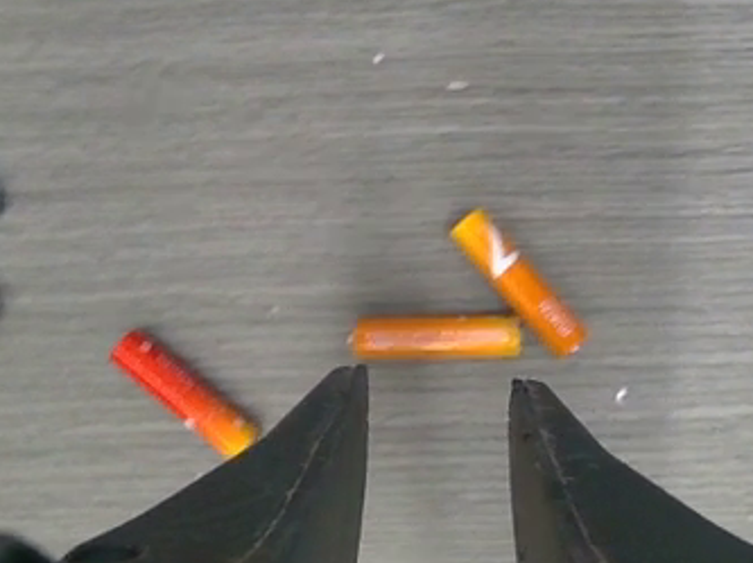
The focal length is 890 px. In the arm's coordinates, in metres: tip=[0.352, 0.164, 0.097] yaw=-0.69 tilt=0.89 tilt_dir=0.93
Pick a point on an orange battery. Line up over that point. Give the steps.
Orange battery: pixel (485, 245)
Where the gripper would land: (460, 365)
Gap right in the image: about 0.006 m
Gap up in the image: about 0.031 m
Image right, in the arm's axes = (cos(yaw), sin(yaw)) = (cos(-0.69), sin(-0.69)) = (0.771, -0.637)
Image up, in the arm's axes = (-sin(yaw), cos(yaw)) = (0.637, 0.771)
Move = gap right * image right + gap up * image up = 0.006 * (0.771, -0.637) + 0.031 * (0.637, 0.771) = (0.024, 0.020) m
New position = tip + move = (0.352, 0.164) + (0.024, 0.020) = (0.376, 0.184) m
Length of the move = sqrt(0.024^2 + 0.020^2) = 0.031 m
Lined up already (within 0.02 m)? 0.031 >= 0.02, so no
